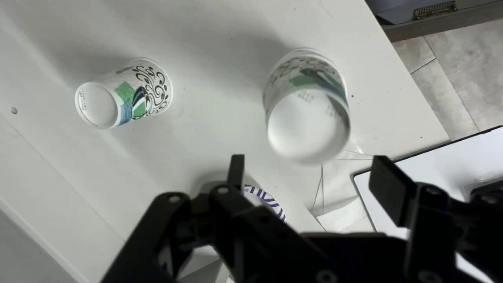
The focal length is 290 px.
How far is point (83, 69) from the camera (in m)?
0.459
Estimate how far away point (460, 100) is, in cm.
115.3
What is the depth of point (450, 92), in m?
1.148
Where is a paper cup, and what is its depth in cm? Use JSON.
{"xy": [128, 94], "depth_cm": 35.5}
